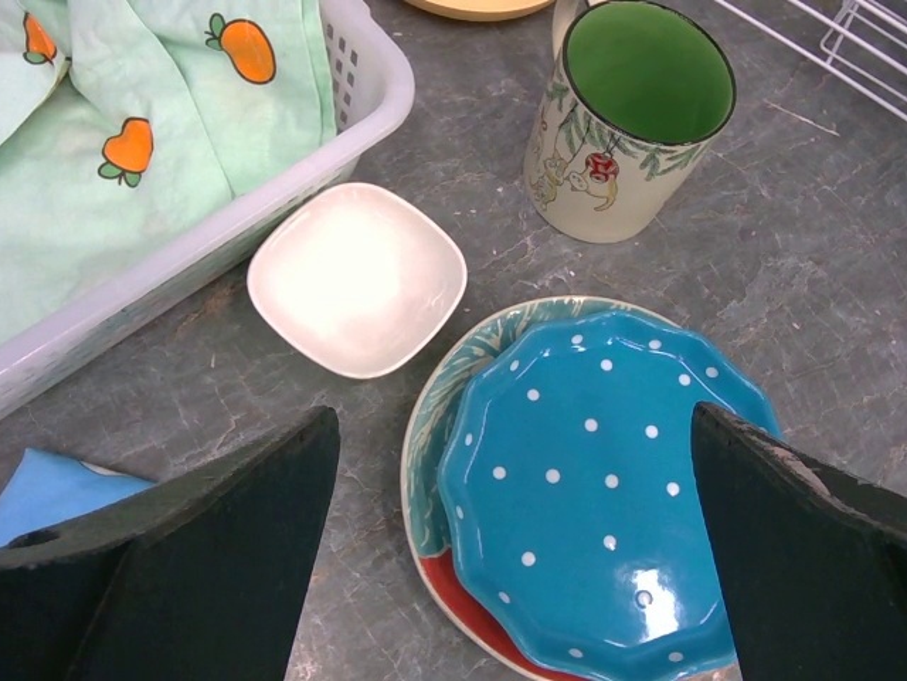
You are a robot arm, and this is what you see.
Query: Which item is farther from the fingertips of the robot's gripper, the small square white bowl at column 357, row 273 or the beige mug?
(A) the small square white bowl
(B) the beige mug
Result: B
Query: Tell me: which way should the gripper move sideways to avoid the blue white-dotted plate at column 566, row 471, left or right?
(A) left
(B) right
Result: A
Query: Relative to the photo, should the blue white-dotted plate at column 566, row 471 be pushed down or up so it arrives at the small square white bowl at column 357, row 273?
(A) down
(B) up
Result: B
